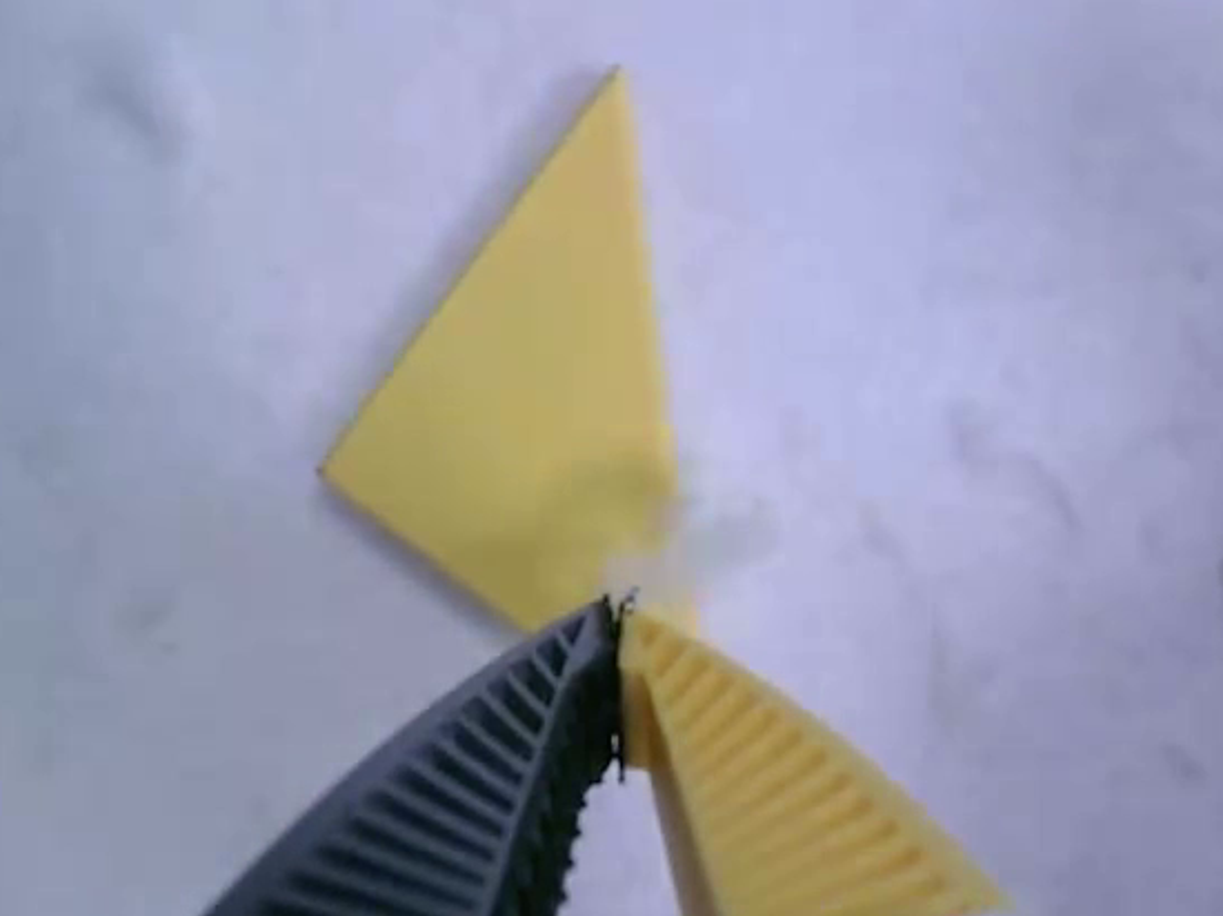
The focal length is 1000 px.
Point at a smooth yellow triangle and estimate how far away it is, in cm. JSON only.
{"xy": [508, 450], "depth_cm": 13.9}
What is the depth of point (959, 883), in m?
0.09
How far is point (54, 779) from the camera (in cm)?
15.1
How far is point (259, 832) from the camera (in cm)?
15.2
